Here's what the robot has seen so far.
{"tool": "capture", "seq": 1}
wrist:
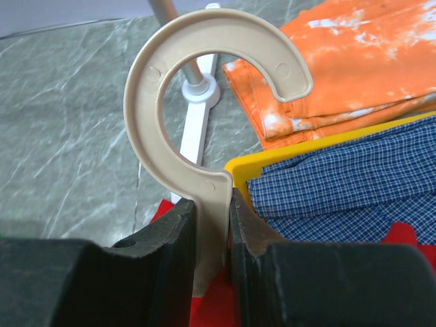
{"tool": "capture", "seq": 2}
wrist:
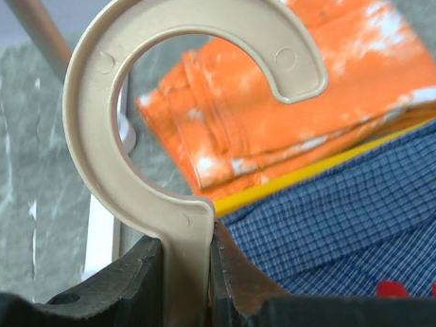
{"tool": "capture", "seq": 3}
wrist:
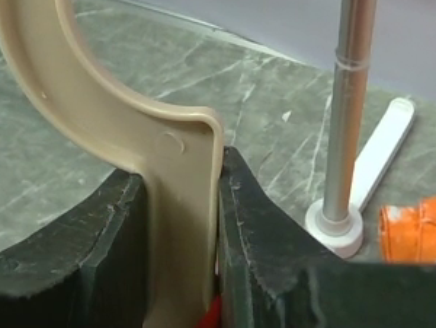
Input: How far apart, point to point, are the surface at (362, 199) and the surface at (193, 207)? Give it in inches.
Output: Measured in 3D, the distance from the surface at (362, 199) to the surface at (193, 207) is 20.7 in.
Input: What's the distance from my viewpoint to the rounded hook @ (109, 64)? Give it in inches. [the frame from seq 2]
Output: The distance from the camera to the rounded hook @ (109, 64) is 4.3 in.
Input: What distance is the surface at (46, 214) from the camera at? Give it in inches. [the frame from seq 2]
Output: The distance between the lens and the surface at (46, 214) is 16.6 in.
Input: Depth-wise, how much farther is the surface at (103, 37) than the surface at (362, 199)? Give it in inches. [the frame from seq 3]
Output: How much farther the surface at (103, 37) is than the surface at (362, 199) from the camera: 7.8 in.
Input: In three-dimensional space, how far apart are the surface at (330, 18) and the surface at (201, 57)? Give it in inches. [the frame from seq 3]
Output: The 3D distance between the surface at (330, 18) and the surface at (201, 57) comes to 7.1 in.
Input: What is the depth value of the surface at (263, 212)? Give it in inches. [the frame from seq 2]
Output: The surface at (263, 212) sits 13.4 in from the camera.
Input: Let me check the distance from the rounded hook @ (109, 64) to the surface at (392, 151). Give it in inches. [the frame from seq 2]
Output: distance from the rounded hook @ (109, 64) to the surface at (392, 151) is roughly 12.3 in
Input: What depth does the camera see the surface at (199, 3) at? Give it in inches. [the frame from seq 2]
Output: Relative to the camera, the surface at (199, 3) sits at a depth of 4.3 in.
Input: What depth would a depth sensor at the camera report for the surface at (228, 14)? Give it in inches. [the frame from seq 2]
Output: The camera is separated from the surface at (228, 14) by 4.3 in.
